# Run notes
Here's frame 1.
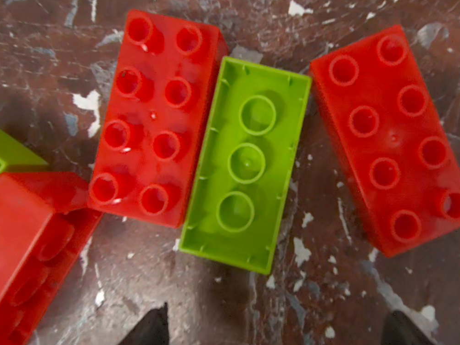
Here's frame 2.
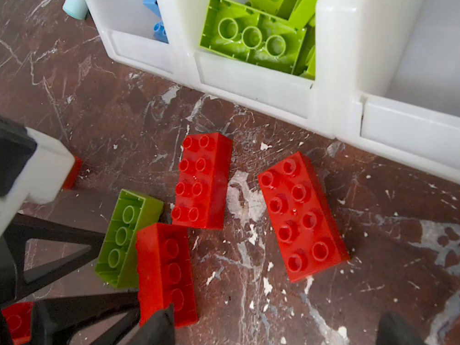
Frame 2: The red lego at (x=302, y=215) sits 17.2 cm from the camera.
